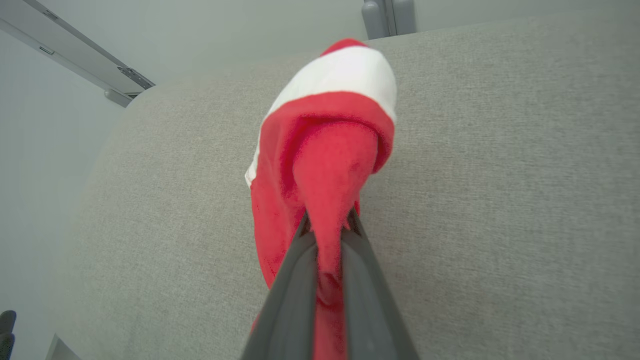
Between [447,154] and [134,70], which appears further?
[134,70]

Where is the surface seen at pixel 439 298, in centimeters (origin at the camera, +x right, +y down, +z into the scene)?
(8.6, 8.6, 17.6)

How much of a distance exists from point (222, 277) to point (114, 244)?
0.740 feet

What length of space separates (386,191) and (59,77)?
1.195m

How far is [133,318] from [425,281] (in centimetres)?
34.3

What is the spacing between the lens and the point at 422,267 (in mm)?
187

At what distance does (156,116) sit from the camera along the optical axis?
0.436 meters

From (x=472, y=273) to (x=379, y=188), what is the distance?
9.3 cm

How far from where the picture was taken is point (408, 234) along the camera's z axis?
19.8 centimetres

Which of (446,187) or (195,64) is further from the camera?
(195,64)

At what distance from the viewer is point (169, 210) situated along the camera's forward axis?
12.77 inches

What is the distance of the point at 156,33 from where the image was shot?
761mm

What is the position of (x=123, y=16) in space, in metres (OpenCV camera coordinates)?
(-0.592, -0.492, 0.719)

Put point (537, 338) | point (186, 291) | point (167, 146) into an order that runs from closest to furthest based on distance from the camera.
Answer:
1. point (537, 338)
2. point (186, 291)
3. point (167, 146)

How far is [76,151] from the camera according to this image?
0.887 metres

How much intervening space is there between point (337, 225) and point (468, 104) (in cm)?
20.3

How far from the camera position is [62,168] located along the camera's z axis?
2.797 feet

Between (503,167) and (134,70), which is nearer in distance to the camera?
(503,167)

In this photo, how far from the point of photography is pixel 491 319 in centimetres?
16.2

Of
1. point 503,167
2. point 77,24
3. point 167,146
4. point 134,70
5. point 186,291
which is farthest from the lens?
point 134,70

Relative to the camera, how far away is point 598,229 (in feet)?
0.509

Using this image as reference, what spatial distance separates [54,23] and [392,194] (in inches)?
48.83

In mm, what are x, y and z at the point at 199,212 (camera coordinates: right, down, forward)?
(-145, 41, 299)
